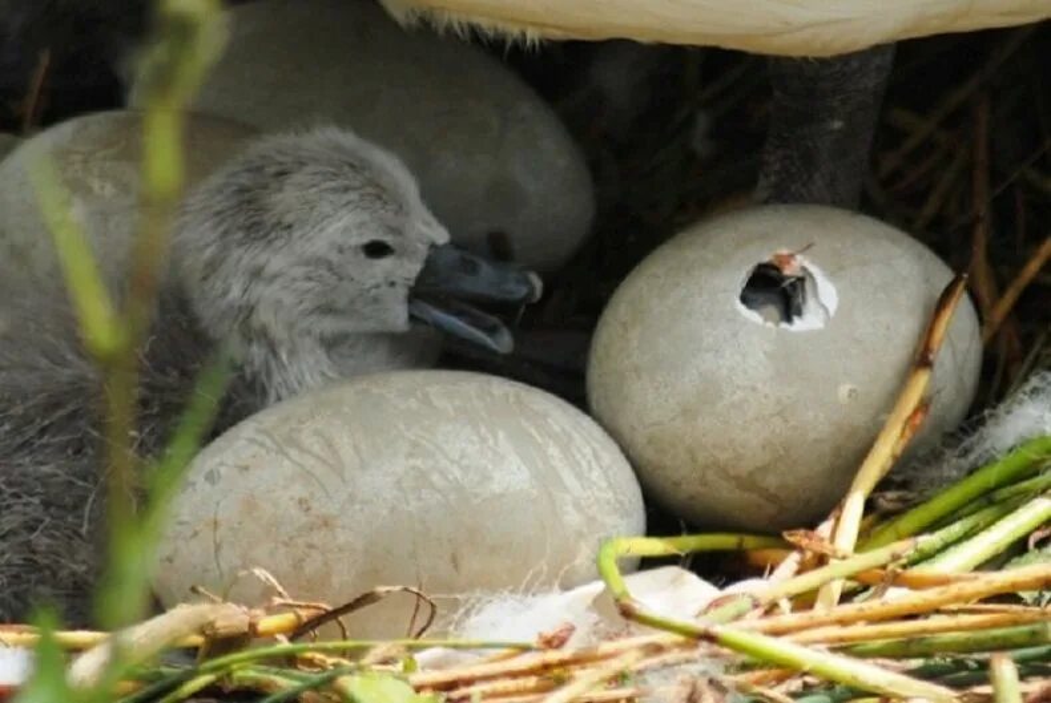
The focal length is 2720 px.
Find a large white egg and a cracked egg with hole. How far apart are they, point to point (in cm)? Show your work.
Large white egg: pixel (399, 495), depth ≈ 61.7 cm
Cracked egg with hole: pixel (772, 362), depth ≈ 65.1 cm
Offset in the image plane ≈ 9.3 cm
Depth offset = 65.1 - 61.7 = 3.4 cm
Distance = √(offset in the image plane² + depth offset²) = √(9.3² + 3.4²) = 9.9 cm
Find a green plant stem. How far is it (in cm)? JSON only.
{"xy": [745, 603], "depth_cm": 58.4}
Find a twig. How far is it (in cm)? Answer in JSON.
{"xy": [892, 432], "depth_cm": 65.0}
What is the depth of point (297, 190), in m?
0.703
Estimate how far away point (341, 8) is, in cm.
79.9
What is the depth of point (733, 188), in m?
0.839
